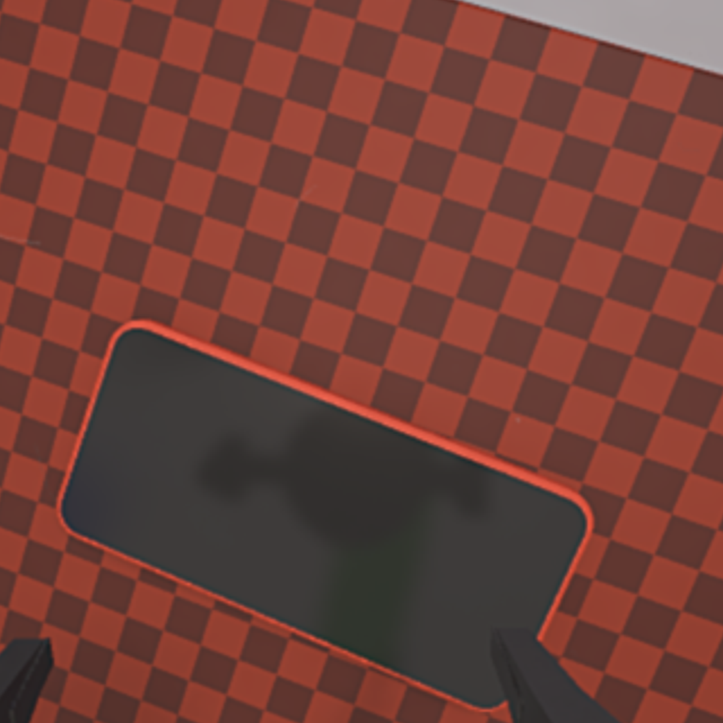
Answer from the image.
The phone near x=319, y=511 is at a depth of 202 millimeters.
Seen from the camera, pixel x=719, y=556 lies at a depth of 207 millimeters.
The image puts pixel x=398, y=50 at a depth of 193 millimeters.
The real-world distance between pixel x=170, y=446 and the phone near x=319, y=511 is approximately 50 millimeters.
